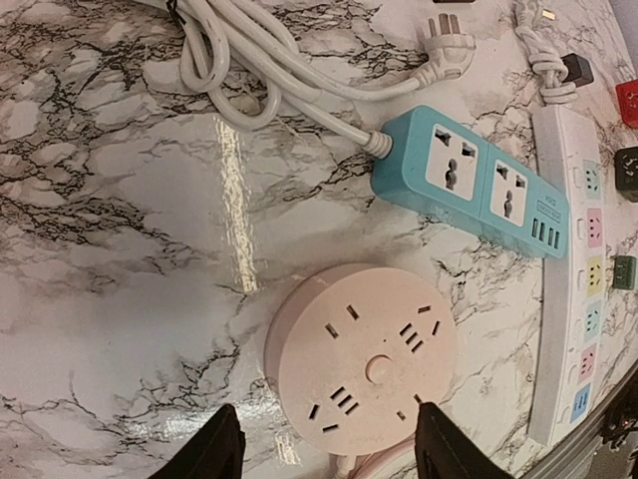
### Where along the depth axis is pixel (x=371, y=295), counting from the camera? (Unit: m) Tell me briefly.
The camera is 0.151 metres from pixel (x=371, y=295).

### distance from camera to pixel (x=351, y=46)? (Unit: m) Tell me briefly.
It's roughly 0.179 metres from the lens.

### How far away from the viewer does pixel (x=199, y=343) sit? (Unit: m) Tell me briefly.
Looks like 0.153 metres.

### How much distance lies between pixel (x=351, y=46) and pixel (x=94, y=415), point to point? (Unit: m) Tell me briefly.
Just about 0.253 metres.

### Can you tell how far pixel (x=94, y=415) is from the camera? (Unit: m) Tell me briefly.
Close to 0.132 metres.

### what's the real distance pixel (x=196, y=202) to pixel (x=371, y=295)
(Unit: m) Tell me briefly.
0.093 metres

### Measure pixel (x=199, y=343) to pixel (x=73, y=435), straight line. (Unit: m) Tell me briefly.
Somewhere around 0.096 metres.

